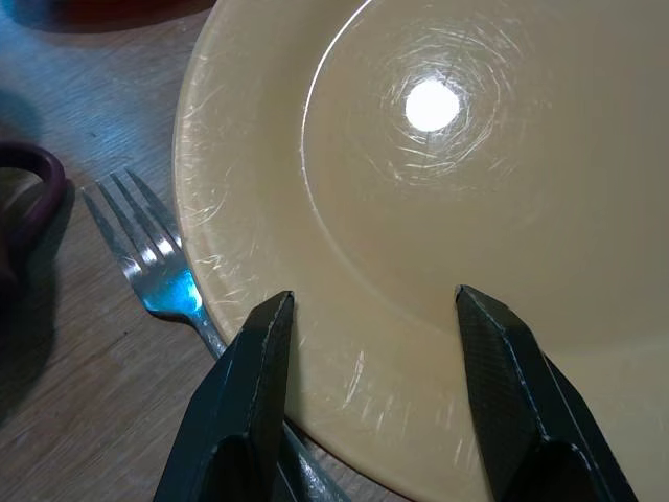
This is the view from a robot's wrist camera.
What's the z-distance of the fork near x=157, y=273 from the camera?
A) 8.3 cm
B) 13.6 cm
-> B
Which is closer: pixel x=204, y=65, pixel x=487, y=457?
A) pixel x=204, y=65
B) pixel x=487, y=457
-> B
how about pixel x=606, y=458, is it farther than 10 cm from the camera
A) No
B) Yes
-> A
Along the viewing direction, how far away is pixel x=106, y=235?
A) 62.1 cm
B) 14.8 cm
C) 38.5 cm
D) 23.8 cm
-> B
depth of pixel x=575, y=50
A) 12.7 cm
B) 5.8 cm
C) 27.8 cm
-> A
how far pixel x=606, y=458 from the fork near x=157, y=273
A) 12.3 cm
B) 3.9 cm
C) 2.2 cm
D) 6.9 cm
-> A
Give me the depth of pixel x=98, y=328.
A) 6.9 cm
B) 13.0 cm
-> B
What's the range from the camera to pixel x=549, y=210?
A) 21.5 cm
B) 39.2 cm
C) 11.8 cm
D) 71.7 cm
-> C
